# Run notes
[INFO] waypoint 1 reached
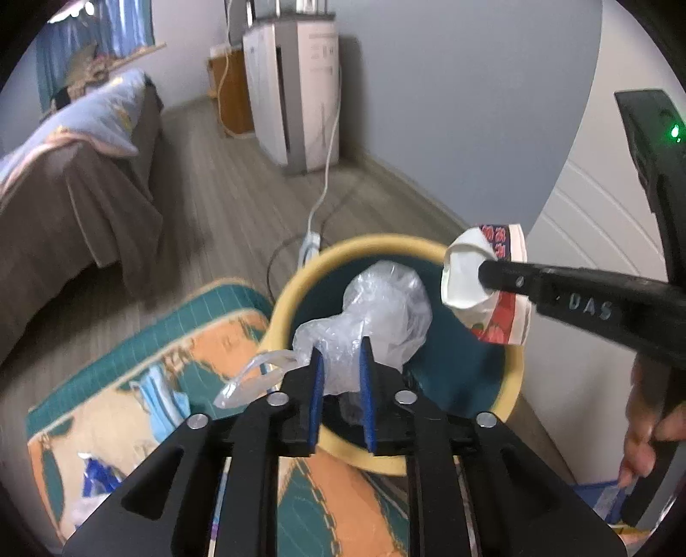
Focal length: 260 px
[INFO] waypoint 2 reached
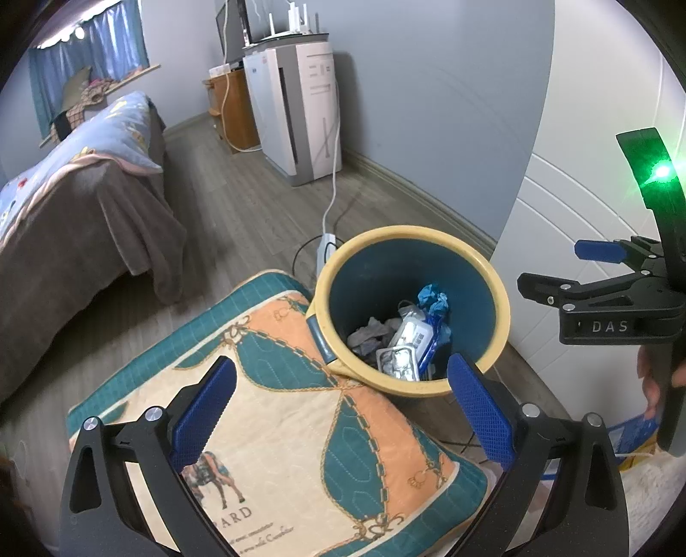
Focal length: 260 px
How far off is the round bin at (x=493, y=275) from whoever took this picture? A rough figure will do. About 0.33 m.
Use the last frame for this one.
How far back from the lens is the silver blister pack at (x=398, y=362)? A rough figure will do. About 0.42 m.
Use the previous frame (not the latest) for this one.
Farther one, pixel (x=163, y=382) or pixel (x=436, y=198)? Pixel (x=436, y=198).
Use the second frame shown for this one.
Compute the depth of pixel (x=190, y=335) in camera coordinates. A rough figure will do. About 0.32 m.
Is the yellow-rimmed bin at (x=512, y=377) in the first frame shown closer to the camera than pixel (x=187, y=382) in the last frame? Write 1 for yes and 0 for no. 1
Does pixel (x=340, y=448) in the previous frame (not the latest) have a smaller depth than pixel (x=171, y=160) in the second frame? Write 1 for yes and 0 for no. 1
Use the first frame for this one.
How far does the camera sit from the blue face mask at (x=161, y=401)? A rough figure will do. About 0.19 m.
